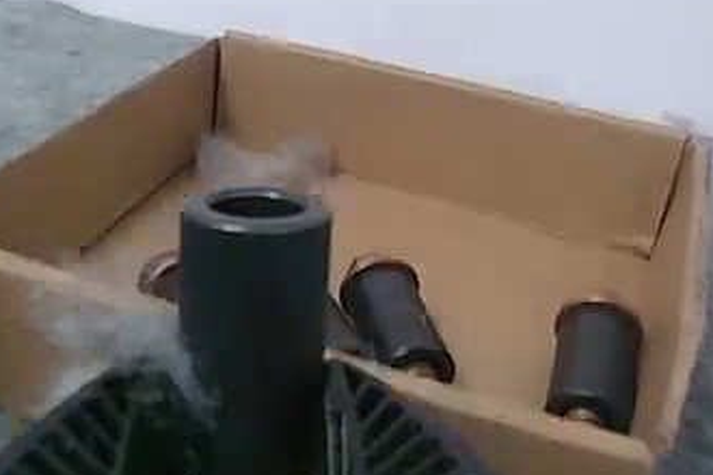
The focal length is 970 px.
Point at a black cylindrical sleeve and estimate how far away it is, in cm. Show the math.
Pixel: (256, 331)
Endpoints: (181, 339), (325, 345)
Size in the image = sqrt((325 - 181)^2 + (345 - 339)^2) = 144 px
Physical size: about 1.7 cm
Depth = focal length * physical size / size in the image = 970 * 1.7 / 144 = 11.5 cm
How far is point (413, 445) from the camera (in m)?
0.101
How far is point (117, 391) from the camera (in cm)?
11.2
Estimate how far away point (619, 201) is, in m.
0.294
